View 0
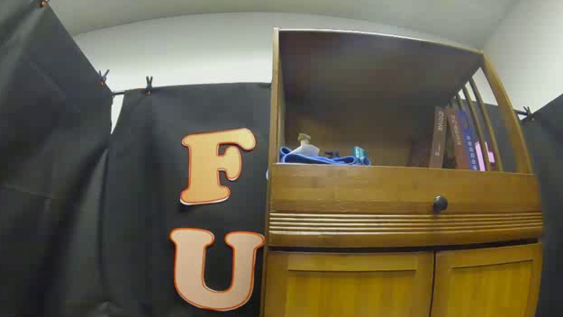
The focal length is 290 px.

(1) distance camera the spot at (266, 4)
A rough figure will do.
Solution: 2.11 meters
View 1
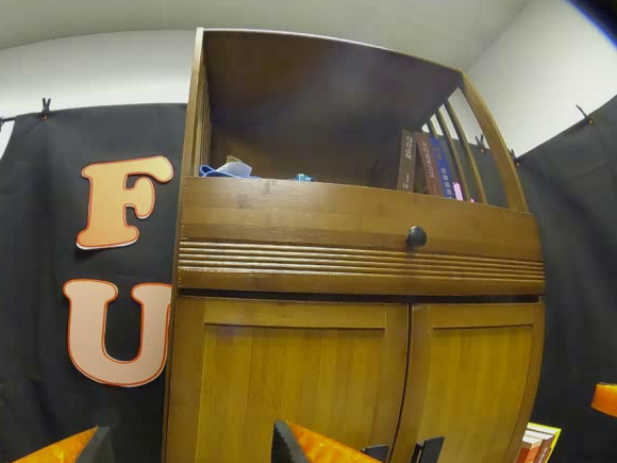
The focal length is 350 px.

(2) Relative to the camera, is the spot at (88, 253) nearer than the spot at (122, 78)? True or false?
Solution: true
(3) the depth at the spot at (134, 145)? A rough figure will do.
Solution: 0.94 meters
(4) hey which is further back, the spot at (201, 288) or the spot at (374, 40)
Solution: the spot at (374, 40)
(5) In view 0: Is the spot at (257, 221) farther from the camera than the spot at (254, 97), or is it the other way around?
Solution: the spot at (254, 97)
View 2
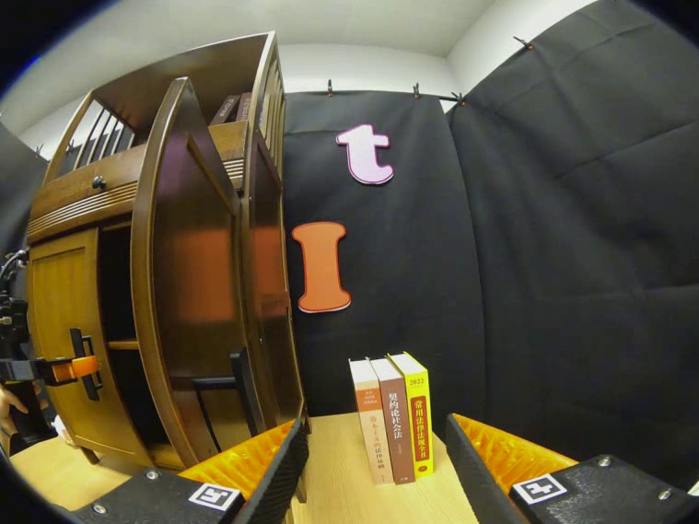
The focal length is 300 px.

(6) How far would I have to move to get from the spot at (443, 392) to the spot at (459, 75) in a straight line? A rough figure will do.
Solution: 2.46 meters
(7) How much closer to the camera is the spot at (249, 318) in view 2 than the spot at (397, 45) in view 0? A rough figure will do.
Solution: 0.30 meters
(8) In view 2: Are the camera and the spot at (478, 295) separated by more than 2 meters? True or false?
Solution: false
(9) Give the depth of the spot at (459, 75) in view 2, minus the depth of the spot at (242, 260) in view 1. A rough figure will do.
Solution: 1.43 meters
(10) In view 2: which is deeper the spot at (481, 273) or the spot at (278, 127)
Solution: the spot at (481, 273)
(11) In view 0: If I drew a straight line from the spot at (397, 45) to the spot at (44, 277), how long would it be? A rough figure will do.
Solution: 1.24 meters
